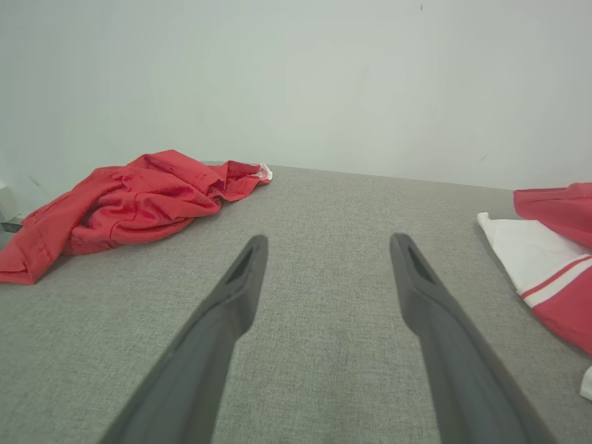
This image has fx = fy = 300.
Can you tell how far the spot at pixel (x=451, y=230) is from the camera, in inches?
12.4 in.

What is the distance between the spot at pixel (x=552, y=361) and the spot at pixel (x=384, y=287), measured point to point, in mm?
129 mm.

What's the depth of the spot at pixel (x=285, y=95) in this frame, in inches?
23.9 in.

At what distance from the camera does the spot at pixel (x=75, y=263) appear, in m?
0.287 m.

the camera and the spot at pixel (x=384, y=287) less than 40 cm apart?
Yes.

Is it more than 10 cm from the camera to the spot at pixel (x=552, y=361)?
Yes.

